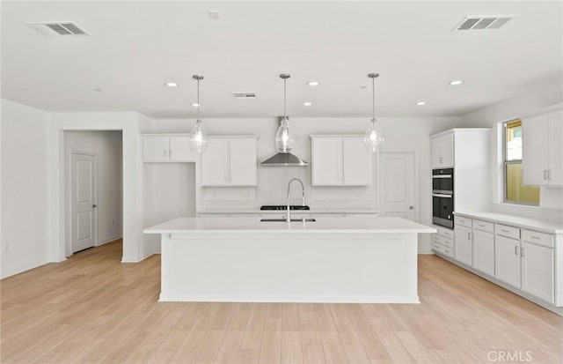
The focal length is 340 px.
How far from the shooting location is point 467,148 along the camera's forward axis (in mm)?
5562

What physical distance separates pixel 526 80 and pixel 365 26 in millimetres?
2747

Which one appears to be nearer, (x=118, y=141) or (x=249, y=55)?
(x=249, y=55)

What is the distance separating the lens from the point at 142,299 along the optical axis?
4043 millimetres

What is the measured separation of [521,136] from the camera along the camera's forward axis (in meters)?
4.87

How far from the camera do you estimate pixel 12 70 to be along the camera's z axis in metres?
3.74

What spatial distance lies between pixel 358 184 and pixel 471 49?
3.28 metres

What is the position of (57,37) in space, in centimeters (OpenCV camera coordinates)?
(-188, -121, 288)

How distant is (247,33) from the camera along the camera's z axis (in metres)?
2.81

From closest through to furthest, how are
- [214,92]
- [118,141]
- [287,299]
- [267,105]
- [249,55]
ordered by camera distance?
[249,55]
[287,299]
[214,92]
[267,105]
[118,141]

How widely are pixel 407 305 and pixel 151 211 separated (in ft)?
15.5

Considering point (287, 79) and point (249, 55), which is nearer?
point (249, 55)

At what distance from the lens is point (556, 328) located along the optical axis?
3.18 metres

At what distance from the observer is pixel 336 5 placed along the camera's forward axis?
2379mm

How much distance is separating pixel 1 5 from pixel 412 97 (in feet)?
15.3

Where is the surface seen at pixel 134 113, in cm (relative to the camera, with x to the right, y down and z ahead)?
(-255, -119, 595)

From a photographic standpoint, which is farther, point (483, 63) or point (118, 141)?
point (118, 141)

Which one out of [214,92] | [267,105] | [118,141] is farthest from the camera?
[118,141]

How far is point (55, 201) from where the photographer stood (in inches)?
237

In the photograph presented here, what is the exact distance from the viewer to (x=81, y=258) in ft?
20.5

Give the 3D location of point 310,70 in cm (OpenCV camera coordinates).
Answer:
(31, -122, 378)

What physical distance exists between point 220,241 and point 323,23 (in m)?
2.57

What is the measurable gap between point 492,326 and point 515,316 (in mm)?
437
